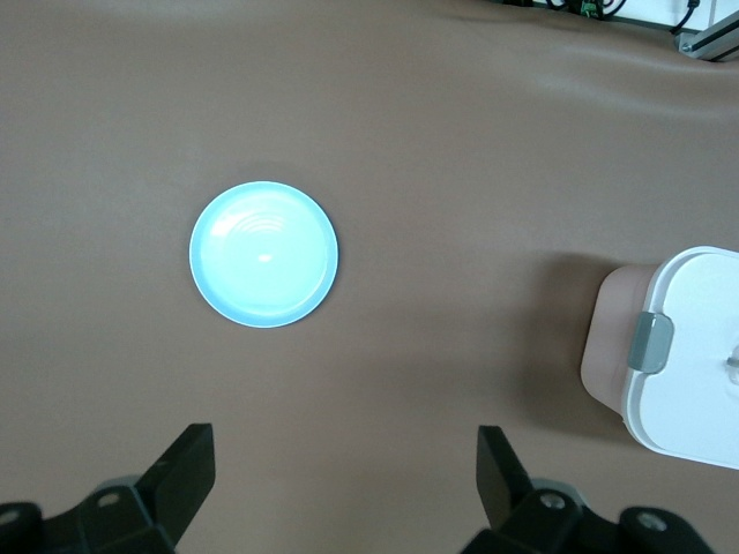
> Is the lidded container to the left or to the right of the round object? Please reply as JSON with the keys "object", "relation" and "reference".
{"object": "lidded container", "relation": "right of", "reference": "round object"}
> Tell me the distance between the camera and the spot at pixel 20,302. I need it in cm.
approx. 55.3 centimeters
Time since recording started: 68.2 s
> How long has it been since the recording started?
It has been 68.2 seconds since the recording started.
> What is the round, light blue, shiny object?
A light blue plate
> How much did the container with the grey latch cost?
I can't tell what the container cost from a photo.
